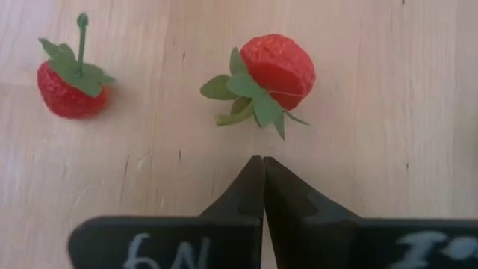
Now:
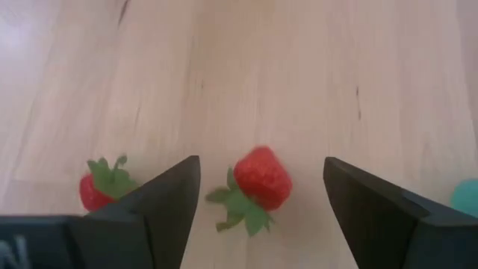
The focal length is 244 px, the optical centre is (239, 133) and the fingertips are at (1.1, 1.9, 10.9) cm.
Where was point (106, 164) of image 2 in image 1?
[69, 50]
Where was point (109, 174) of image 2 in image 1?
[75, 63]
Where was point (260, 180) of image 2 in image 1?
[275, 58]
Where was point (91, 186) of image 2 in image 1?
[52, 76]
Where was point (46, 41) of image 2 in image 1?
out of view
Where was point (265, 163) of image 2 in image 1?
[282, 44]
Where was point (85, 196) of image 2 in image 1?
[46, 91]
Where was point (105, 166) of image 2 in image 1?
[69, 52]
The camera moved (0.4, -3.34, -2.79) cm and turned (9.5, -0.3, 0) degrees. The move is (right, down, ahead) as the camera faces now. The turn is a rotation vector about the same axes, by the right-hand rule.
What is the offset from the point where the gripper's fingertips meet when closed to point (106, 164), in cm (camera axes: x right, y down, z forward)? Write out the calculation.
Match in image 1: (69, 50)
Lens distortion: small
Corrected for the turn = (69, 50) rotated by (-9.5, 0.3, 0) degrees = (78, 93)
Shift in y = 93 - 164 = -71 px
Pixels from centre = 93 - 133 = -40 px
Depth = (focal length * move down - pixels from centre * move ahead) / shift = (244 * (-3.34) - (-40) * (-2.79)) / (-71) = (-814.96 - 111.6) / (-71) = -926.56 / (-71) = 13.1 cm
Right of the camera = (x - centre x) * depth / focal length = (106 - 239) * 13.1 / 244 = -7.1 cm
Down from the camera = (y - centre y) * depth / focal length = (164 - 133) * 13.1 / 244 = 1.7 cm
From the fingertips = (right, down, depth) - fingertips = (-7.1, 1.7, 13.1) - (1.1, 1.9, 10.9) = (-8.2, -0.2, 2.2) cm
Between the fingers? no
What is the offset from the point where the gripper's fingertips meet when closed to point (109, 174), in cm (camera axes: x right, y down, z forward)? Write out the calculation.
Match in image 1: (75, 63)
Lens distortion: small
Corrected for the turn = (75, 63) rotated by (-9.5, 0.3, 0) degrees = (82, 105)
Shift in y = 105 - 174 = -69 px
Pixels from centre = 105 - 133 = -28 px
Depth = (focal length * move down - pixels from centre * move ahead) / shift = (244 * (-3.34) - (-28) * (-2.79)) / (-69) = (-814.96 - 78.12) / (-69) = -893.08 / (-69) = 12.9 cm
Right of the camera = (x - centre x) * depth / focal length = (109 - 239) * 12.9 / 244 = -6.9 cm
Down from the camera = (y - centre y) * depth / focal length = (174 - 133) * 12.9 / 244 = 2.2 cm
From the fingertips = (right, down, depth) - fingertips = (-6.9, 2.2, 12.9) - (1.1, 1.9, 10.9) = (-8.0, 0.3, 2.0) cm
Between the fingers? no
